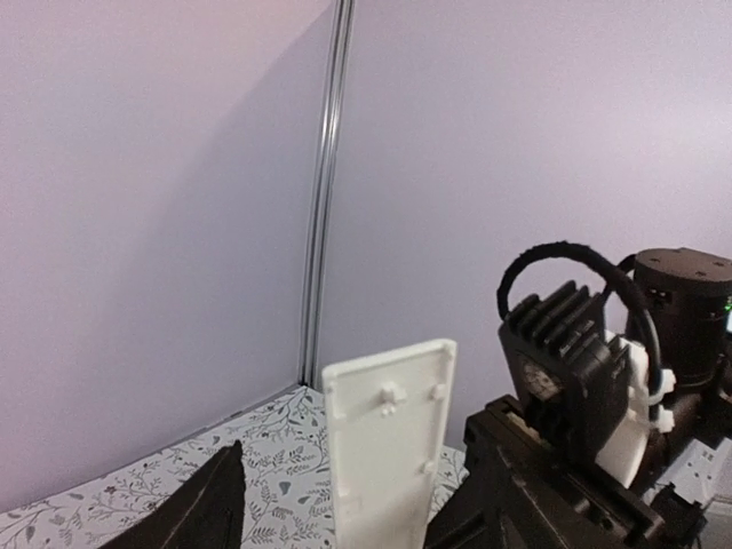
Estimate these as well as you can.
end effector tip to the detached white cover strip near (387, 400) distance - 0.030 m
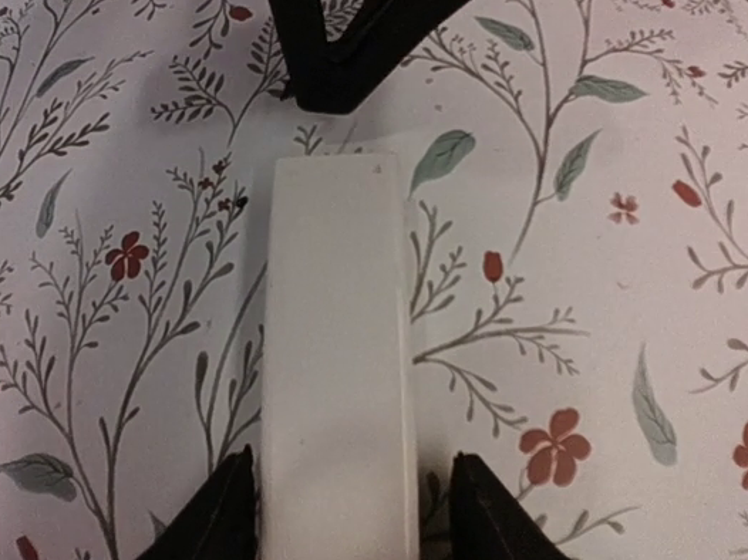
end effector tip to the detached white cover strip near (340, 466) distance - 0.019 m
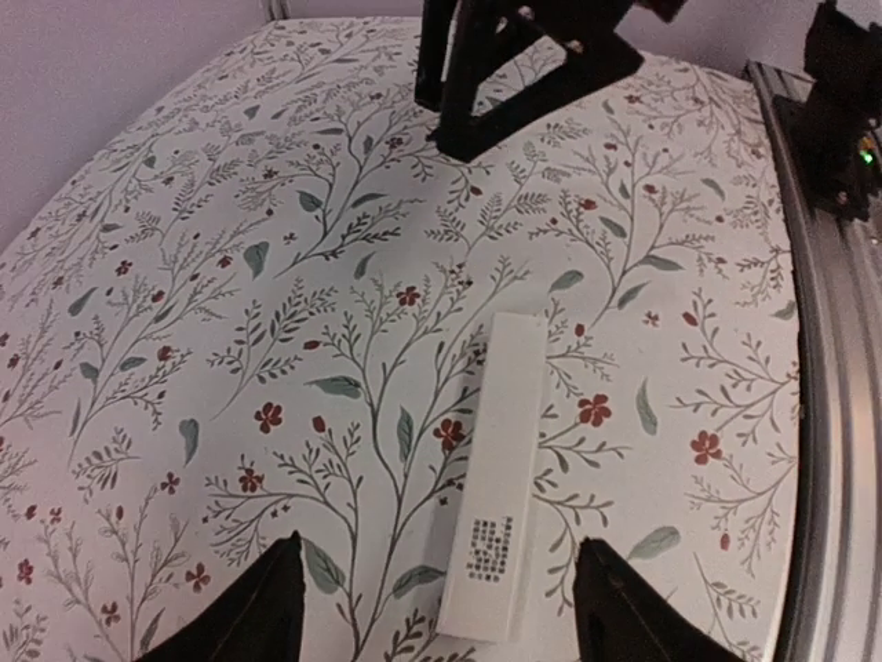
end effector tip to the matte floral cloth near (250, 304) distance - 0.231 m
